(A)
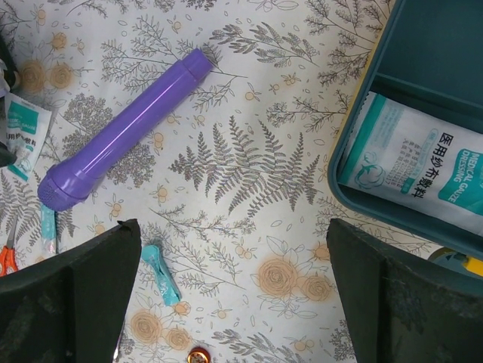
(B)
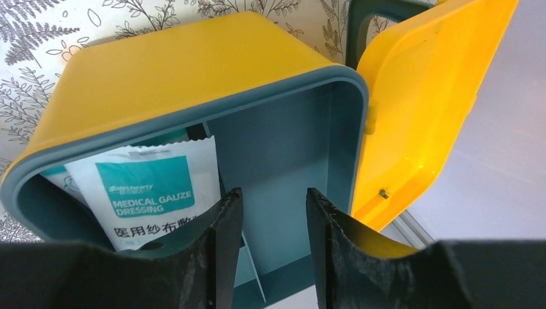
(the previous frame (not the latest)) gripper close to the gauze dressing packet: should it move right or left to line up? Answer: right
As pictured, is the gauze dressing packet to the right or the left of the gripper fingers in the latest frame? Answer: left
